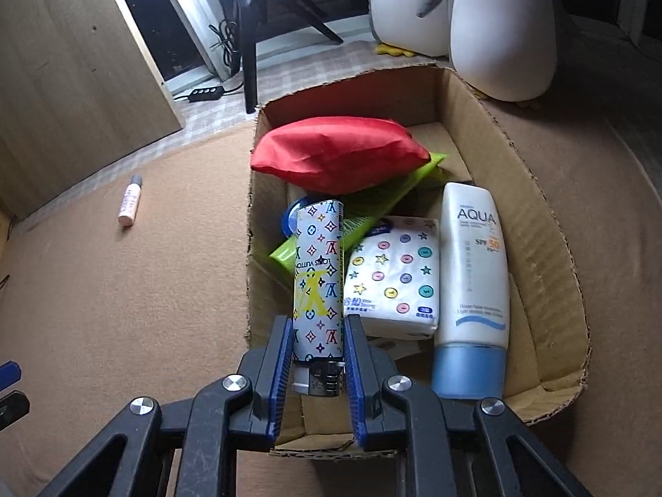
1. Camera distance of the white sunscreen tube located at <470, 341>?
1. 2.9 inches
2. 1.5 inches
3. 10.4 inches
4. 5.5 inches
4. 5.5 inches
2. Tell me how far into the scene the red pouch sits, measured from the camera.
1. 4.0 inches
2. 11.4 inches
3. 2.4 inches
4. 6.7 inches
4. 6.7 inches
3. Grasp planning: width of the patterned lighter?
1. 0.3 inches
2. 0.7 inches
2. 0.7 inches
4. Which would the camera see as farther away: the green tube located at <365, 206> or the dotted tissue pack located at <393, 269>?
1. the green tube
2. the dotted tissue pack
1. the green tube
